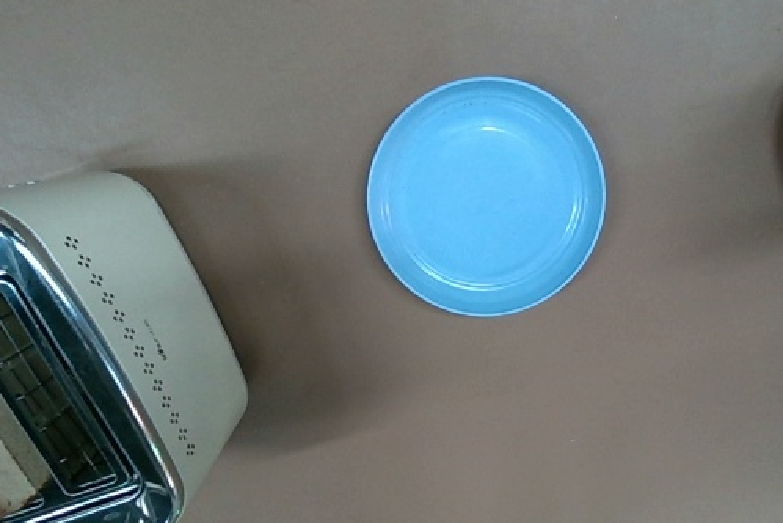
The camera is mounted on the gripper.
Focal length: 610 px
[request] Relative to where the toaster is in the frame, is the blue plate at 485,176 up or down?
[reply] up
[request] Where the blue plate at 485,176 is the reference, is the toaster right or left of it in the photo?
[reply] left
[request] Would a finger opening of 0.3 metres be too small for the blue plate at 485,176?
[reply] no
